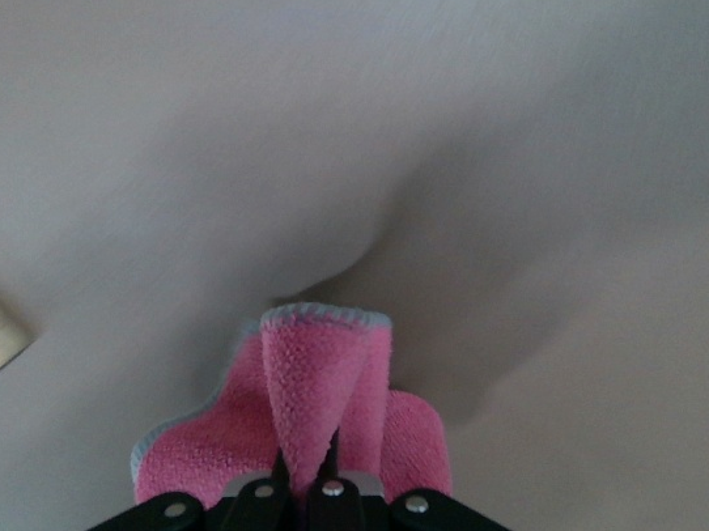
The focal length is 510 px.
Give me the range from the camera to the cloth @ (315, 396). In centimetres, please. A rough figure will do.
Somewhere near 14 cm.
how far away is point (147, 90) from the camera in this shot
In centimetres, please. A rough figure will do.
It's 20 cm away.
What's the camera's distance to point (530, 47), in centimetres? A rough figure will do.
18 cm.
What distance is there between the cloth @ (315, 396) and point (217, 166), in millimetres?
Straight line: 111 mm.
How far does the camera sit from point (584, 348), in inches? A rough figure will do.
That's 9 in.
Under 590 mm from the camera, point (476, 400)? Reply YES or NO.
YES
